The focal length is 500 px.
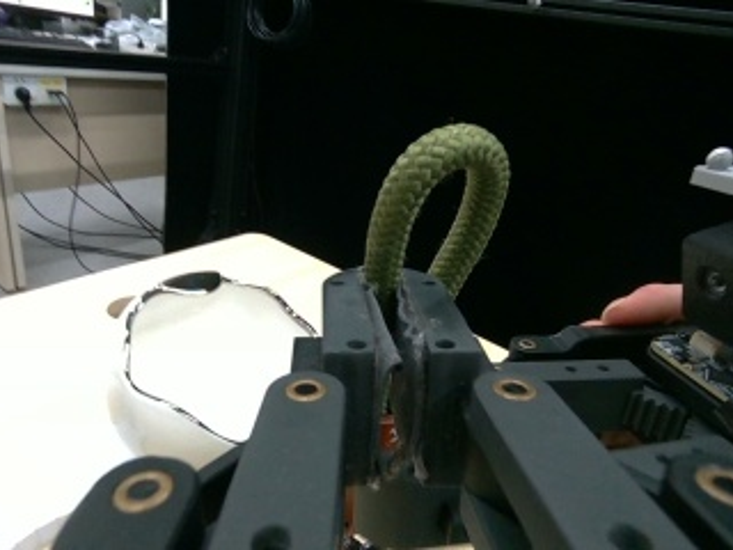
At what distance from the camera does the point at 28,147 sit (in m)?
1.405

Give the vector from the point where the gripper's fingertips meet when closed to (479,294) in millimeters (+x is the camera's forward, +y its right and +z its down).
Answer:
(1032, 253, 37)

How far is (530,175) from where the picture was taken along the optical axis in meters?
1.022

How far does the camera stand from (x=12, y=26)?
1.562 metres

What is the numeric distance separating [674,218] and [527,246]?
0.857 ft

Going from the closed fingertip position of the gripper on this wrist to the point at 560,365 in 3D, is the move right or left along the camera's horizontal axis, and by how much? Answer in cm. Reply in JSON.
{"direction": "right", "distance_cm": 5.6}

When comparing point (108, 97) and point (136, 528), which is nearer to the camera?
point (136, 528)

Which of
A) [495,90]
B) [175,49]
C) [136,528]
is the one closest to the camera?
[136,528]

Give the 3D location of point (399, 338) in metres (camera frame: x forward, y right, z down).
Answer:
(0.098, 0.006, 0.012)

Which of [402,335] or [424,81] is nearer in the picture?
[402,335]

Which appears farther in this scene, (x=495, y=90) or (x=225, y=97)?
(x=225, y=97)

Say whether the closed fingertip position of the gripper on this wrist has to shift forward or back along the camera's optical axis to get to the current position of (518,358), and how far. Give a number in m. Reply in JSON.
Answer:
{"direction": "forward", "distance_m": 0.051}

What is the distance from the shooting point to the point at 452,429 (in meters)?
0.082

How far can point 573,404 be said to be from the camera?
0.497 ft

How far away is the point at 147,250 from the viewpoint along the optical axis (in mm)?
1835

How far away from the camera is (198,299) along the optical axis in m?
0.313

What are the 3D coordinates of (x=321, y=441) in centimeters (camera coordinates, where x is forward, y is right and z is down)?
(6.1, -0.6, 2.0)

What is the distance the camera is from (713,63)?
82.8 centimetres

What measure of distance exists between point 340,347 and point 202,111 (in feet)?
4.570

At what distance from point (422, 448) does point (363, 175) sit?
118.6cm

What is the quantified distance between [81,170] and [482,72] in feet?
4.192

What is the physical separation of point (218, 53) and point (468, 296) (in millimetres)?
891

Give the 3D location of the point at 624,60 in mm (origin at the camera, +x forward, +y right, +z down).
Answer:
(890, 449, -375)

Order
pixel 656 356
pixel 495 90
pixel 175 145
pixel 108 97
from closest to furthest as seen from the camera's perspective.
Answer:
pixel 656 356
pixel 495 90
pixel 175 145
pixel 108 97

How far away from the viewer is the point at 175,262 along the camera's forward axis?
0.584 metres

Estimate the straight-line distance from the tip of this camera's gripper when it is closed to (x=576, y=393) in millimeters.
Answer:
74

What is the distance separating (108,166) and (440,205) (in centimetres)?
115.7
